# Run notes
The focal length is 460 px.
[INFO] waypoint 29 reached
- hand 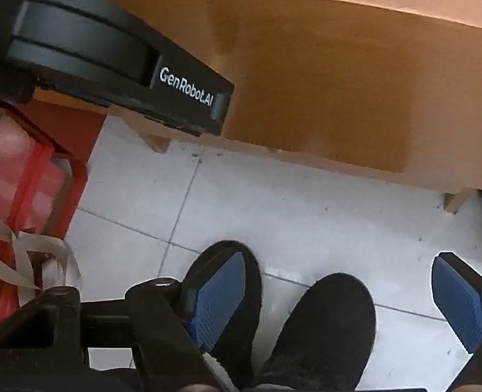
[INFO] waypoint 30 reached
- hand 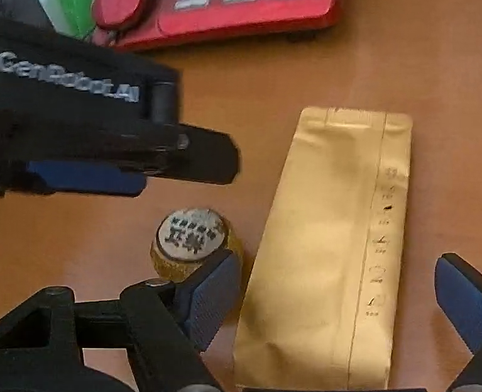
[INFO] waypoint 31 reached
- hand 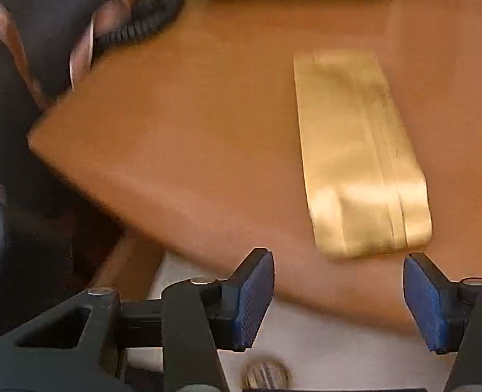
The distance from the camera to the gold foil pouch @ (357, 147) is 22 centimetres.
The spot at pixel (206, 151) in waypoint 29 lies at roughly 62 centimetres from the camera.
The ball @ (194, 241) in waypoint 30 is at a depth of 18 centimetres.
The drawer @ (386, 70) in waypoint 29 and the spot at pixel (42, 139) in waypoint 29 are 48 centimetres apart.
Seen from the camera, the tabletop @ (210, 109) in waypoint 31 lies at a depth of 31 centimetres.
